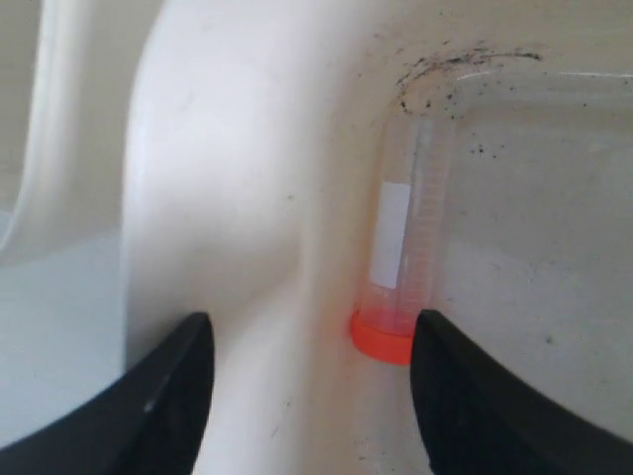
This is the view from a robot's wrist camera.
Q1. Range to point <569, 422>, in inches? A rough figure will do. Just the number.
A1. 3

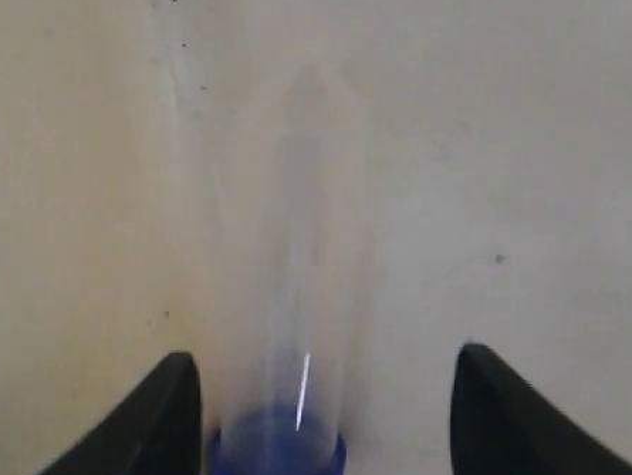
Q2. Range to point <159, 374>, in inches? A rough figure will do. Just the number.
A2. 4

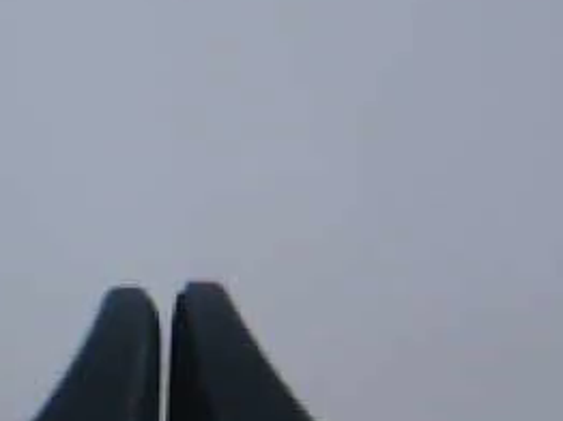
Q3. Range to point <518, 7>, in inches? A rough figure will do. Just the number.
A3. 15

